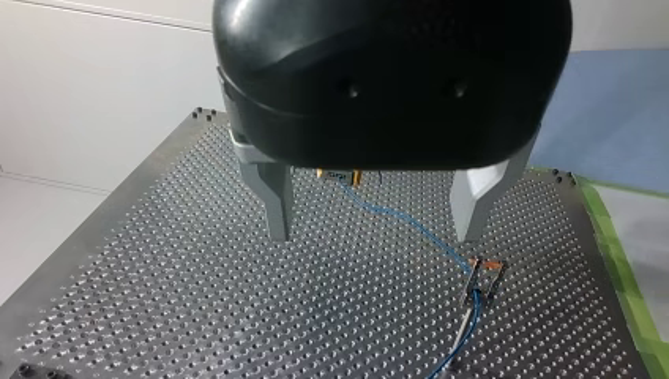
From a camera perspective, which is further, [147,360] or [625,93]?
[625,93]

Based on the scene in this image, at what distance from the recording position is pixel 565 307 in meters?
0.681

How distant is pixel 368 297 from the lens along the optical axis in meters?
0.648

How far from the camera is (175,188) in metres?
0.797

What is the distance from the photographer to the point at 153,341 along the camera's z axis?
549mm

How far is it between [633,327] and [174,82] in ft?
4.611

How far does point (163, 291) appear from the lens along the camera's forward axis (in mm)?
613

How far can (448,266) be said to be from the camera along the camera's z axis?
724 mm

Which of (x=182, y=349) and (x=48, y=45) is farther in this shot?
(x=48, y=45)

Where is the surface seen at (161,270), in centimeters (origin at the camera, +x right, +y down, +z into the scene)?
(-23.8, 8.9, 64.3)

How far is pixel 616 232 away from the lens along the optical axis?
0.858m

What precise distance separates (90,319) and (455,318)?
45.2 cm

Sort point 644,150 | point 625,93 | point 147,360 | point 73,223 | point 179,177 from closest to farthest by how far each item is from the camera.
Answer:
1. point 147,360
2. point 179,177
3. point 644,150
4. point 625,93
5. point 73,223

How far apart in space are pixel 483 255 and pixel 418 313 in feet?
0.598

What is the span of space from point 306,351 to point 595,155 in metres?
0.876

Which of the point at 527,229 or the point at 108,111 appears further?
the point at 108,111

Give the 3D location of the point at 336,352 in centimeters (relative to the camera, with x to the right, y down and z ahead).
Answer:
(-0.4, 17.6, 56.8)

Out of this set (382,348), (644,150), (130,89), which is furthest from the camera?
(130,89)

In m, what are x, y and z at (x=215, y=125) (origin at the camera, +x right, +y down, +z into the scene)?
(-0.260, -0.164, 1.000)

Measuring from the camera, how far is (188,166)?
85.9cm

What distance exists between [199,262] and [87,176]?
1407 mm

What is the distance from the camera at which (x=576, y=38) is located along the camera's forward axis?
1.313 m

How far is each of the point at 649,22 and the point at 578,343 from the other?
41.11 inches
